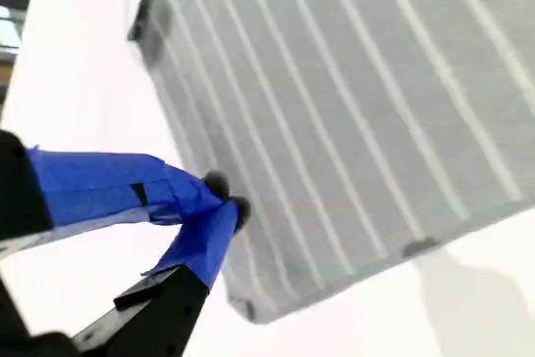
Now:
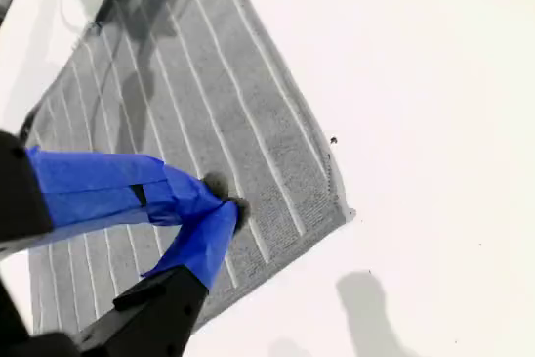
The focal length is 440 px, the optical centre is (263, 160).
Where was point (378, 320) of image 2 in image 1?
out of view
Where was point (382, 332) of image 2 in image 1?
out of view
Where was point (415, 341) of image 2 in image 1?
out of view
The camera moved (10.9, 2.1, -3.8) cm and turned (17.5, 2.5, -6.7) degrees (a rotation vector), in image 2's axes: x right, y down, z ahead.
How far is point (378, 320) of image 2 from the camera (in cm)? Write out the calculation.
In image 1: out of view, so can't triangulate
Depth by eye ≈ 16.4 cm
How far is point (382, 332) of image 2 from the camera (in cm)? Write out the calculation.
In image 1: out of view, so can't triangulate
Depth by eye ≈ 16.2 cm
